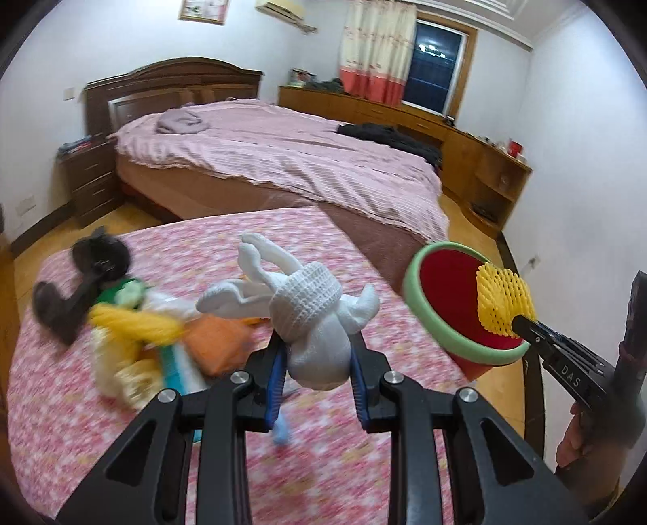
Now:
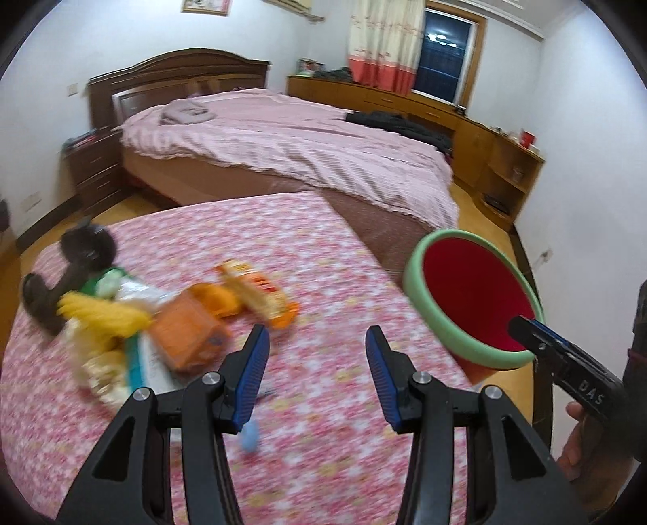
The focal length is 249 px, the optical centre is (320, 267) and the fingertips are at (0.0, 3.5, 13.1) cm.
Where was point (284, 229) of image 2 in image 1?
[293, 242]
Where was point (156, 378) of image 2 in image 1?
[191, 383]
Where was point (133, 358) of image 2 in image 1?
[169, 365]
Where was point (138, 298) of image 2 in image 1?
[169, 308]
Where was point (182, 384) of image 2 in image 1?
[209, 385]
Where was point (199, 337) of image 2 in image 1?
[233, 343]
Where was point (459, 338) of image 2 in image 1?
[456, 339]
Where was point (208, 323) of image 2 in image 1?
[241, 330]
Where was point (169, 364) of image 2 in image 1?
[204, 370]
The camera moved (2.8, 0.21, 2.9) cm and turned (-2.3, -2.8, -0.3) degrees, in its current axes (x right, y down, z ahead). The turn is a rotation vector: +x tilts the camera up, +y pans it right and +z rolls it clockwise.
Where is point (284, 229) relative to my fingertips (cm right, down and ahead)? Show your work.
In image 1: (293, 242)
Lens distortion: small
Without the rotation = (293, 242) rotated by (2.3, 2.8, 0.3) degrees = (305, 232)
Shift in x = 305 − 284 = 21 px
Pixels from centre = 305 − 320 = -15 px
Depth = (focal length × move right − pixels from centre × move ahead) ÷ shift = (249 × 2.8 − (-15) × 2.9) ÷ 21 = (697.2 − (-43.5)) ÷ 21 = 740.7 ÷ 21 = 35.3 cm
Right of the camera ≈ -5.2 cm
Down from the camera ≈ -5.5 cm
From the fingertips = (right, down, depth) − fingertips = (-5.2, -5.5, 35.3) − (0.0, 3.5, 13.1) = (-5.2, -9.0, 22.2) cm
Between the fingers? no
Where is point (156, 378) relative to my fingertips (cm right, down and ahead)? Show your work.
In image 1: (191, 383)
Lens distortion: too large to triangulate
Depth by eye ≈ 13.7 cm
Right of the camera ≈ -11.9 cm
Down from the camera ≈ 8.0 cm
From the fingertips = (right, down, depth) − fingertips = (-11.9, 8.0, 13.7) − (0.0, 3.5, 13.1) = (-11.9, 4.5, 0.6) cm
Between the fingers? no
